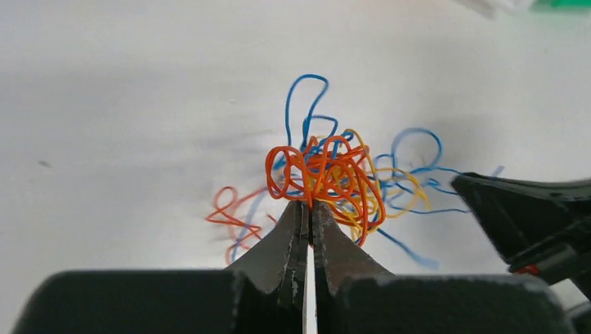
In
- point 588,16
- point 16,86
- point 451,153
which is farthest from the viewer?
point 588,16

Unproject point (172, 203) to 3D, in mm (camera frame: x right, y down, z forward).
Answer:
(-94, 28, 282)

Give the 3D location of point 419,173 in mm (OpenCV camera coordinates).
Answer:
(126, 6, 363)

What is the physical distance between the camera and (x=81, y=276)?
1.44 inches

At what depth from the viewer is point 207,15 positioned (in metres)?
0.282

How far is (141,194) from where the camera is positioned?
0.897 feet

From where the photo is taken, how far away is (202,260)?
0.292 meters

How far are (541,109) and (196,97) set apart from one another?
15.78 inches

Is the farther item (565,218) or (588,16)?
(588,16)

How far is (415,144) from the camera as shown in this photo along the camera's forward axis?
0.359 meters

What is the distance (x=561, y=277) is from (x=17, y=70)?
402 millimetres

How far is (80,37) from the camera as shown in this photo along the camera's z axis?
0.254 meters

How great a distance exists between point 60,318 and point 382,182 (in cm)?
33.1

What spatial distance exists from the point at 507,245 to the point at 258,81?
9.63 inches

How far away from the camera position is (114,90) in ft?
0.864

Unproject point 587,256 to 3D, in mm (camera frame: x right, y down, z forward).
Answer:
(202, 62, 238)

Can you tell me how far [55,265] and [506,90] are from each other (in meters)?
0.458

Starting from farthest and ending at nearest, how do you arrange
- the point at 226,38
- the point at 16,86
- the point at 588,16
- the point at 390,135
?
the point at 588,16 → the point at 390,135 → the point at 226,38 → the point at 16,86

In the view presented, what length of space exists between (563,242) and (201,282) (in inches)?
11.81

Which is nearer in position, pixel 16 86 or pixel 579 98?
pixel 16 86

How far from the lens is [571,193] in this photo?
25.7 cm

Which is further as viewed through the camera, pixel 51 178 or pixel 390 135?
pixel 390 135

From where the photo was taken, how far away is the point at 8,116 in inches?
9.57
